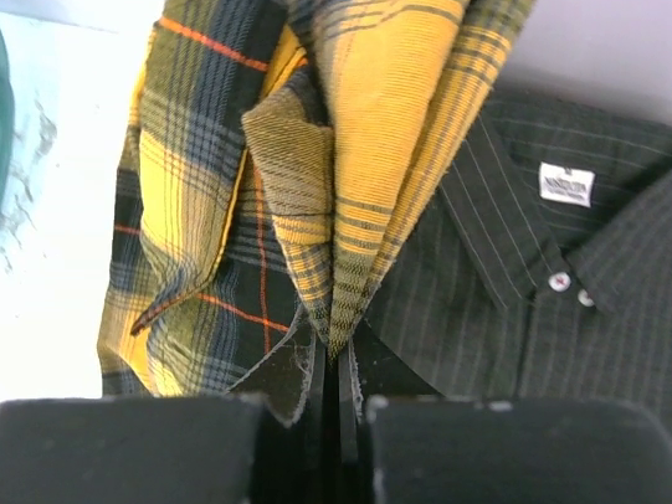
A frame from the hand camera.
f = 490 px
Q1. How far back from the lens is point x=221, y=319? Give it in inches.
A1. 6.3 in.

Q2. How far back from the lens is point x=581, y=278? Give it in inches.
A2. 10.9 in.

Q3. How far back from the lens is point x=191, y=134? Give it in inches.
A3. 5.3 in.

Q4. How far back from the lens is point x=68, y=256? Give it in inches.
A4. 13.2 in.

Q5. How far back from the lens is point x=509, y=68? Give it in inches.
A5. 11.9 in.

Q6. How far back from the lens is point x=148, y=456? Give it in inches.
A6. 1.3 in.

